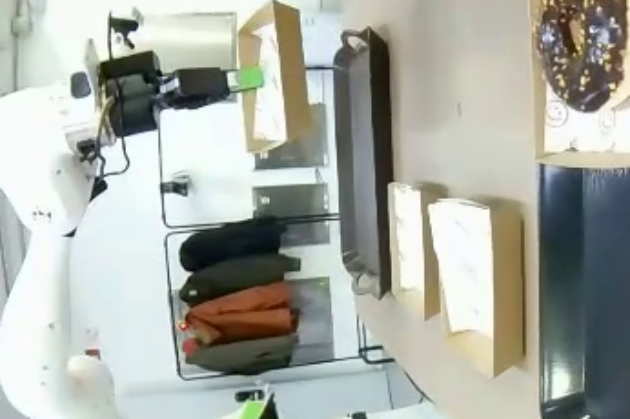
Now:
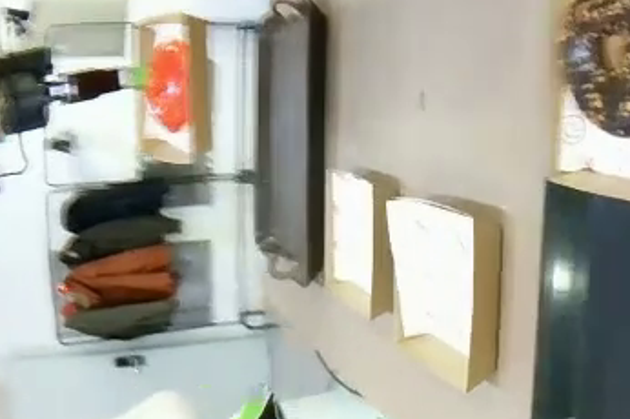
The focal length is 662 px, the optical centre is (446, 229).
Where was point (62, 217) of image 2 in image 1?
[182, 257]
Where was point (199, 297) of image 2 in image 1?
[319, 334]
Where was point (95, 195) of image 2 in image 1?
[214, 235]
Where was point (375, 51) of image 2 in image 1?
[423, 71]
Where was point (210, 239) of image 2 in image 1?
[328, 276]
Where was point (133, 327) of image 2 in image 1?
[254, 362]
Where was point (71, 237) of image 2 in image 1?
[191, 276]
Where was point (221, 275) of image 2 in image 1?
[340, 312]
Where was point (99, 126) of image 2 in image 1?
[215, 168]
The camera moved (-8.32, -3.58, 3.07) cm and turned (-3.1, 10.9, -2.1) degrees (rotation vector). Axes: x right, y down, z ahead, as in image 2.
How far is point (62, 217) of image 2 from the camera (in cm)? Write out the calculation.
In image 1: (182, 257)
Lens distortion: too large to triangulate
Depth by eye: about 372.7 cm
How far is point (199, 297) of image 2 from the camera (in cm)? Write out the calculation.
In image 1: (319, 334)
Lens distortion: too large to triangulate
Depth by eye: about 437.1 cm
